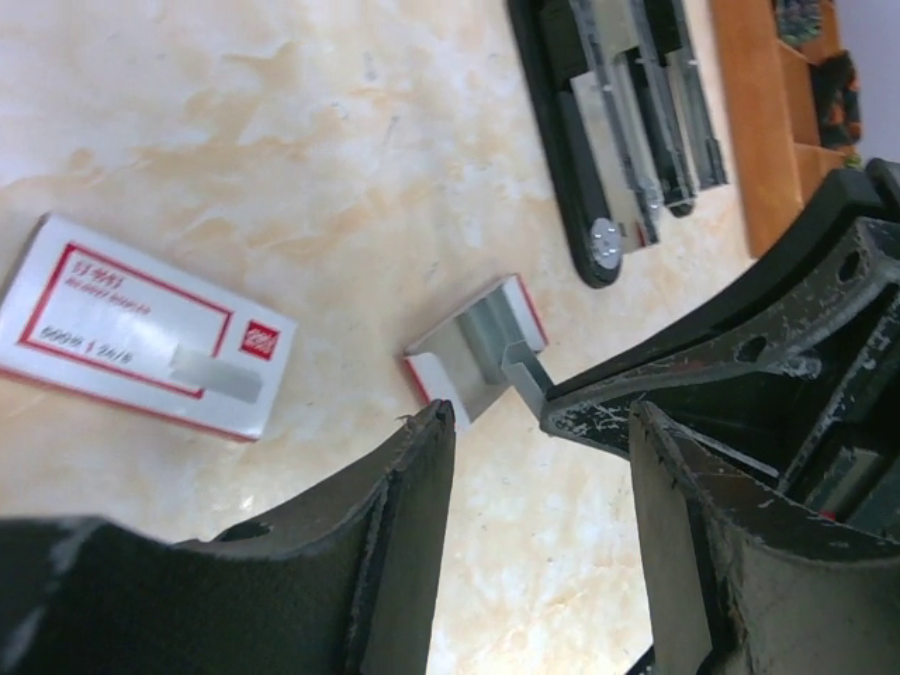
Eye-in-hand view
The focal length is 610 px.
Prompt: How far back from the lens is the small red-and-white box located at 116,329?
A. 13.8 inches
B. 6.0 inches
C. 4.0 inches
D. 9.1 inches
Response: B.

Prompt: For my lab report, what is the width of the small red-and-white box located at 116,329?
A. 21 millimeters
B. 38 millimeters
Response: B.

